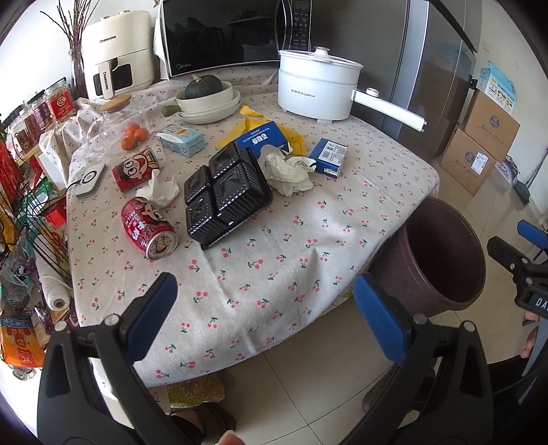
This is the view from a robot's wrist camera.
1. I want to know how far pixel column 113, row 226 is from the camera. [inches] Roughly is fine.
Roughly 11 inches.
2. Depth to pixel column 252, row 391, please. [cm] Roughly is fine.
I'd estimate 37 centimeters.
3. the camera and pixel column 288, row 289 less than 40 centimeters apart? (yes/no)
Yes.
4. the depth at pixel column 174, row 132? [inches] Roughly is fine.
15 inches.
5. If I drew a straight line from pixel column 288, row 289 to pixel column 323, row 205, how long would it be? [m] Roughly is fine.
Just about 0.14 meters.
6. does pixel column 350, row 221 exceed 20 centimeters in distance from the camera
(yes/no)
Yes.
